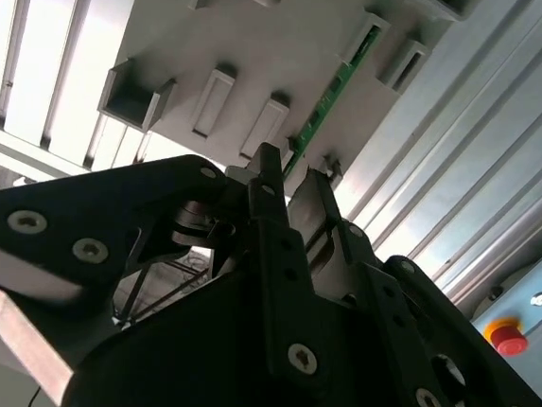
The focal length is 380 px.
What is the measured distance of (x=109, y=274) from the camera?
6.8 cm

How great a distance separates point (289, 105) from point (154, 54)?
0.11m

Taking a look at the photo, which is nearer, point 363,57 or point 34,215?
point 34,215

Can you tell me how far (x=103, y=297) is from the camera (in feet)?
0.23

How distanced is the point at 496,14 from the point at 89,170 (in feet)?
1.16

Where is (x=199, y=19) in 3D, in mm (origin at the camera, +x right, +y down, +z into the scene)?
(-52, -133, 266)

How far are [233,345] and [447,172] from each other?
1.034 ft

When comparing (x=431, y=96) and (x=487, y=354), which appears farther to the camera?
(x=431, y=96)

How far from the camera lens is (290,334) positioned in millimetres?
69

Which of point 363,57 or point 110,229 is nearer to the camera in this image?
point 110,229

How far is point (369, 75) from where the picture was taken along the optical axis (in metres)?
0.28

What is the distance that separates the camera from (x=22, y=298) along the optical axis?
6.7 cm

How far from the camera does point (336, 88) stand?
0.27m

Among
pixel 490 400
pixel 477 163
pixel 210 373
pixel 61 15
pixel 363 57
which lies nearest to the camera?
pixel 210 373

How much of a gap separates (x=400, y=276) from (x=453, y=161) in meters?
0.25

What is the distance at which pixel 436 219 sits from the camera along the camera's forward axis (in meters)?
0.36

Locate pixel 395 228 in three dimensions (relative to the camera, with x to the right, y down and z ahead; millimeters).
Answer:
(121, 24, 366)

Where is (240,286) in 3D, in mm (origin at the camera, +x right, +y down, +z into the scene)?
(-7, 18, 84)

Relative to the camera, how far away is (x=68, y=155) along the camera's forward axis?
0.33 metres

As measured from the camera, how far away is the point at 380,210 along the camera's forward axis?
356 mm

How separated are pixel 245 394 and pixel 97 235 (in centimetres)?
4.2

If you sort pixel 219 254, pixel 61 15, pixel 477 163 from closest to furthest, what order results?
1. pixel 219 254
2. pixel 61 15
3. pixel 477 163

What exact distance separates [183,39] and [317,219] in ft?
0.67
